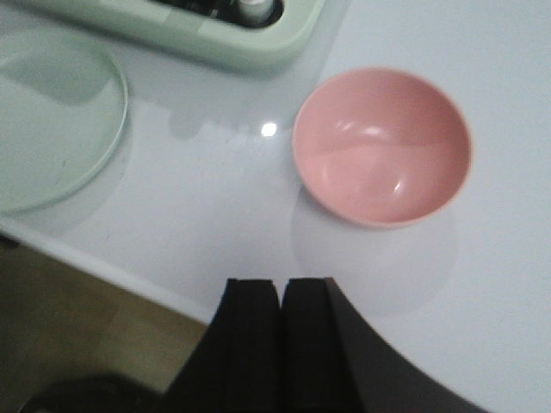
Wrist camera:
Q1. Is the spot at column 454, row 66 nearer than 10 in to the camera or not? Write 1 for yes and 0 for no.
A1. 0

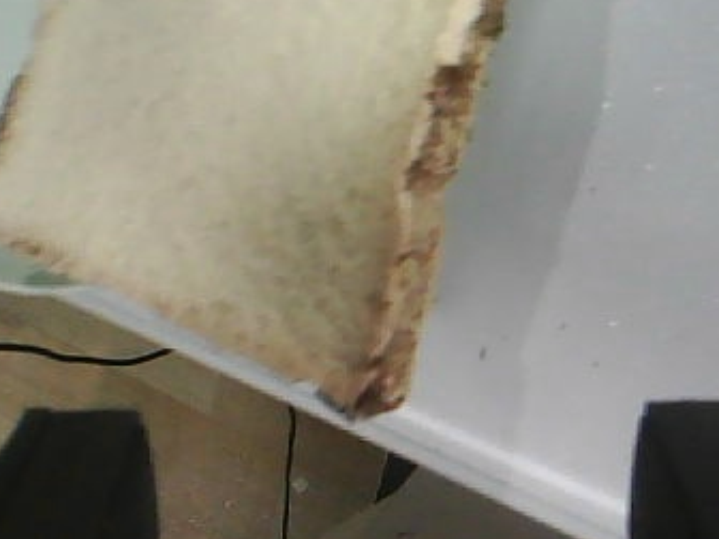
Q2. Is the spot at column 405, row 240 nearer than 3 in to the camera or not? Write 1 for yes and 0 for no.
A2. 0

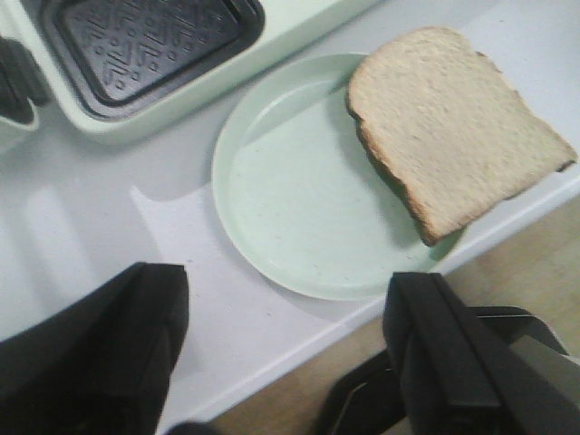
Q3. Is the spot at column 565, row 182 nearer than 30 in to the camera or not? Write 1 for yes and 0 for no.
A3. 1

